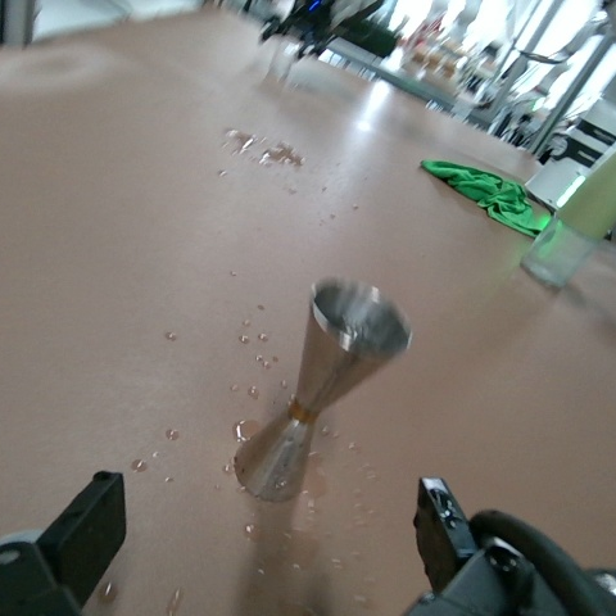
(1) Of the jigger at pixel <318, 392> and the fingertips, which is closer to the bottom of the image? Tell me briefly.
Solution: The fingertips are nearer the bottom of the image than the jigger at pixel <318, 392>.
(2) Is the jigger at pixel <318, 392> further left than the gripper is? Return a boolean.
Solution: False
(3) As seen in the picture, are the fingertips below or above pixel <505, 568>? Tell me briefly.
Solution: The fingertips appear above pixel <505, 568> in the picture.
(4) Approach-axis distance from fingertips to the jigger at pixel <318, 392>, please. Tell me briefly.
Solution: To be level with the jigger at pixel <318, 392>, the gripper must still advance 3.0in.
